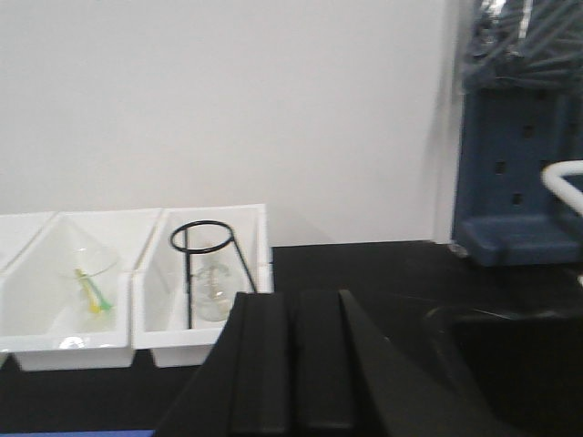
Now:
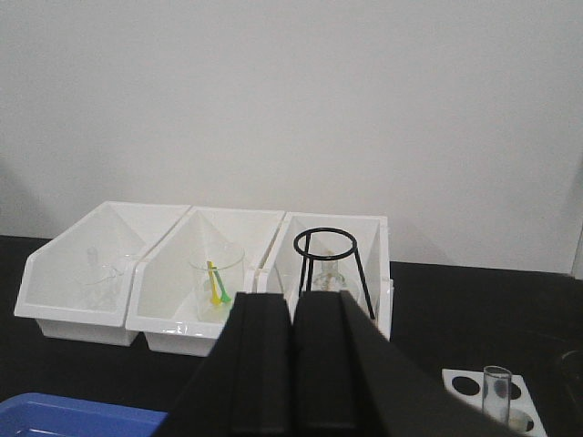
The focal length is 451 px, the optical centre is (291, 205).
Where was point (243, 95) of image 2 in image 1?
[104, 89]
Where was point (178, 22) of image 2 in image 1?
[20, 12]
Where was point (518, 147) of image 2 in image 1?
[378, 128]
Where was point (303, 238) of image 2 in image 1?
[180, 233]
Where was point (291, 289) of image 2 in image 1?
[177, 287]
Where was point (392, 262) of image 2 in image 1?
[274, 247]
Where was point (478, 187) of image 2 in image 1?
[347, 168]
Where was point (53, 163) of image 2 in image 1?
out of view
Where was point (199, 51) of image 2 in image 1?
[49, 43]
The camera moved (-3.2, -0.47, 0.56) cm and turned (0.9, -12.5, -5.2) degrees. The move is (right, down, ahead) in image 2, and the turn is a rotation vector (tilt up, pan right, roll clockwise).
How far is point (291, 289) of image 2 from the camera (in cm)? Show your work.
In image 1: (177, 287)
Lens distortion: small
Without the rotation = (177, 287) rotated by (-0.9, 12.5, 5.2) degrees = (270, 286)
Disparity in x = 270 - 291 = -21 px
Pixels from centre = 270 - 291 = -21 px
Depth = (focal length * move right - pixels from centre * move ahead) / disparity = (451 * (-3.2) - (-21) * 0.56) / (-21) = (-1443.2 - (-11.76)) / (-21) = -1431.44 / (-21) = 68.2 cm
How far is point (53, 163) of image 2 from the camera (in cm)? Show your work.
In image 1: out of view, so can't triangulate
Estimated depth: about 82.9 cm
